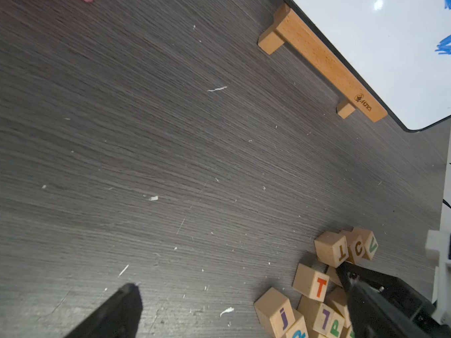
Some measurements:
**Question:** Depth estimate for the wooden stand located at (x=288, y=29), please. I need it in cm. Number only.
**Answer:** 21.1

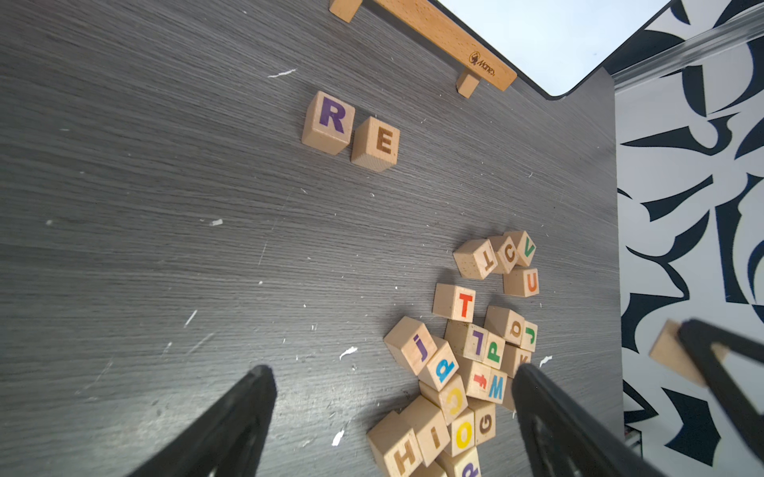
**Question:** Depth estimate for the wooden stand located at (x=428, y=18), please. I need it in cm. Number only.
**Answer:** 22.3

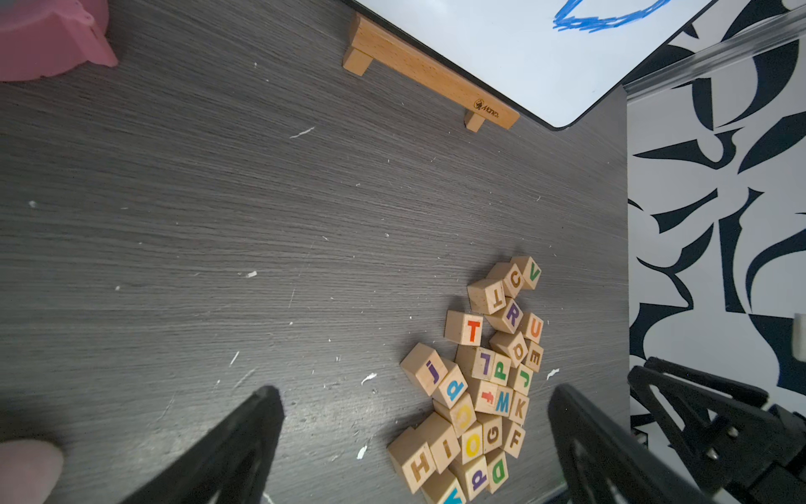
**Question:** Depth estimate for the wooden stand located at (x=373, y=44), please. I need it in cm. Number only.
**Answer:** 22.5

